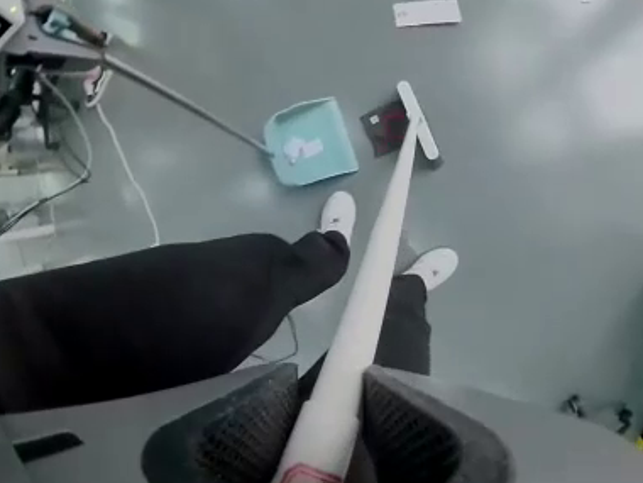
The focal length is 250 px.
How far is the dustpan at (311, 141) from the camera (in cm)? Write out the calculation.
Physical size ≈ 26.5 cm
Edge pixels: (270, 155), (346, 131)
Size in pixels = sqrt((346 - 270)^2 + (155 - 131)^2) = 80 px
Distance from the camera = focal length * physical size / size in pixels = 250 * 26.5 / 80 = 82.8 cm
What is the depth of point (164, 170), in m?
1.023
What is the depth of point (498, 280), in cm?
75.4
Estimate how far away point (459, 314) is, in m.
0.811
